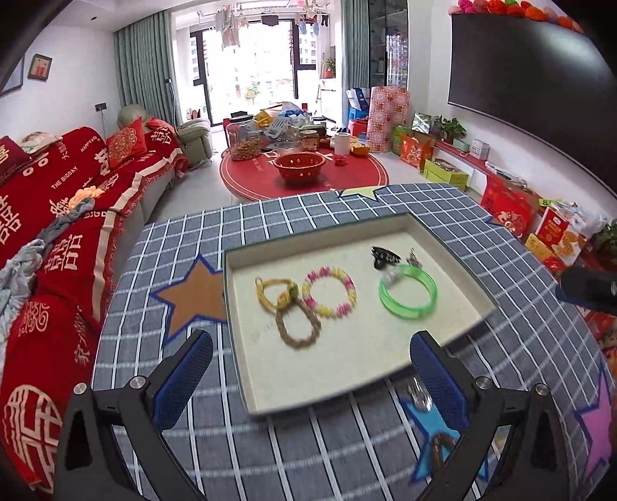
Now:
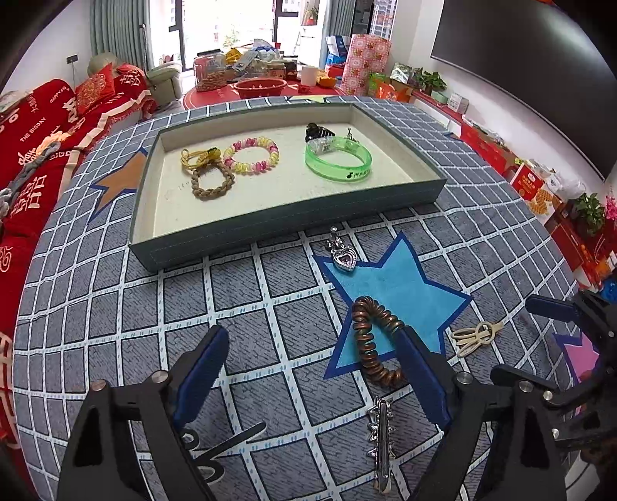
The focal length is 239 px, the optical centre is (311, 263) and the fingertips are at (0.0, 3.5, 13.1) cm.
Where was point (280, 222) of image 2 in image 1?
[373, 380]
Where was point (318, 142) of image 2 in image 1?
[390, 275]
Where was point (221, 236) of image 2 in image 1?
[326, 397]
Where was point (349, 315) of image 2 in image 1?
[426, 444]
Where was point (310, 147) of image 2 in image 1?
[384, 283]
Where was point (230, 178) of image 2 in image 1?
[316, 325]
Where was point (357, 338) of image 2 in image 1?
[432, 459]
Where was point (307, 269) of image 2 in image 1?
[395, 412]
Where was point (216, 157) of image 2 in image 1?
[296, 294]
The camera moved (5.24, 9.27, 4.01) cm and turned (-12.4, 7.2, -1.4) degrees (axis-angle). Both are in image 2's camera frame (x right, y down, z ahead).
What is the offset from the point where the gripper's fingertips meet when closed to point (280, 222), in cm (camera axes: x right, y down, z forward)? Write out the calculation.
In image 1: (373, 380)
Lens distortion: too large to triangulate
Depth ≈ 17.2 cm
Right of the camera = (x − centre x) × depth / focal length = (280 − 311) × 17.2 / 239 = -2.2 cm
Down from the camera = (y − centre y) × depth / focal length = (222 − 263) × 17.2 / 239 = -3.0 cm
Offset = (right, down, depth) − fingertips = (-2.2, -3.0, 17.2) − (0.0, 3.5, 13.1) = (-2.2, -6.5, 4.1) cm
If I closed now, would that point be between the fingertips? no
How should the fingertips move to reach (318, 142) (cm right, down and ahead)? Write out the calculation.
In image 1: (390, 275)
Lens distortion: too large to triangulate
Depth ≈ 25.0 cm
Right of the camera ≈ 0.9 cm
Down from the camera ≈ -14.0 cm
Offset = (right, down, depth) − fingertips = (0.9, -14.0, 25.0) − (0.0, 3.5, 13.1) = (0.9, -17.5, 11.9) cm
If I closed now, would that point be between the fingertips? no
